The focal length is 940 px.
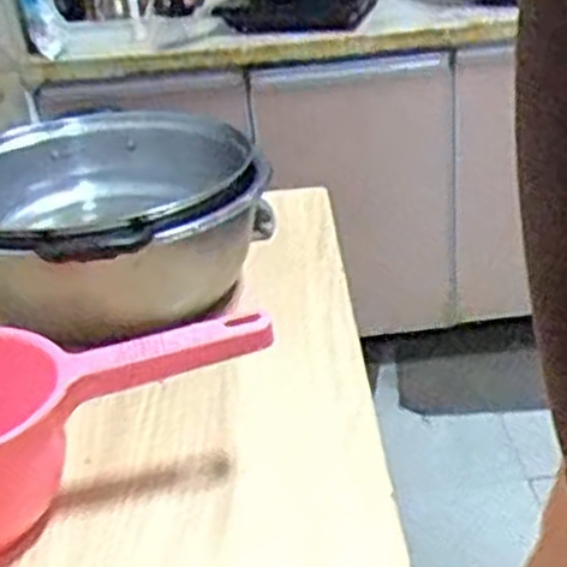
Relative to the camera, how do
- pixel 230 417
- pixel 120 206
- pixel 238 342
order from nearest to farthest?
pixel 238 342 < pixel 230 417 < pixel 120 206

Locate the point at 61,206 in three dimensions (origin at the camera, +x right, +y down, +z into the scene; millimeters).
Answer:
(-200, -69, 875)

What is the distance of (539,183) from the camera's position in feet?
0.649

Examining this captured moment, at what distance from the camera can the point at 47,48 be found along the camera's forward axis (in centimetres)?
172.3

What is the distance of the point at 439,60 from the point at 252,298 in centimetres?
110.4

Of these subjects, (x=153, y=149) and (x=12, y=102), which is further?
(x=12, y=102)

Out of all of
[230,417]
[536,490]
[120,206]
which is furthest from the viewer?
[536,490]

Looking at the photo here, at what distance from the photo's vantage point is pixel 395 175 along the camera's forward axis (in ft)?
6.055

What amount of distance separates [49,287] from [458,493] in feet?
3.796

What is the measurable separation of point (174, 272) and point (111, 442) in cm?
16.6

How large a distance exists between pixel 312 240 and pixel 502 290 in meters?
1.166

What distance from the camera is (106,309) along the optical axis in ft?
2.488

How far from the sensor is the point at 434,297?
6.323 feet

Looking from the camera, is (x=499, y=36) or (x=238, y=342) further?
(x=499, y=36)

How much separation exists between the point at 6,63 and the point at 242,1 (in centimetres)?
45.4

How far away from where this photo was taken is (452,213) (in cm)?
187.9

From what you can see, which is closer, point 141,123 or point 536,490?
point 141,123

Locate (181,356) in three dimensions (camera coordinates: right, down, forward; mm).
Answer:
(-60, 44, 562)

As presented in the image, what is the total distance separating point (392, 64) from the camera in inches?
70.80

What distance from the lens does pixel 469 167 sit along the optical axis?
1880 mm

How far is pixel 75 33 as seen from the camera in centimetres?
175.6

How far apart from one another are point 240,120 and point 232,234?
982 millimetres

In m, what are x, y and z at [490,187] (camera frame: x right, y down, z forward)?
(0.421, -0.193, 1.917)
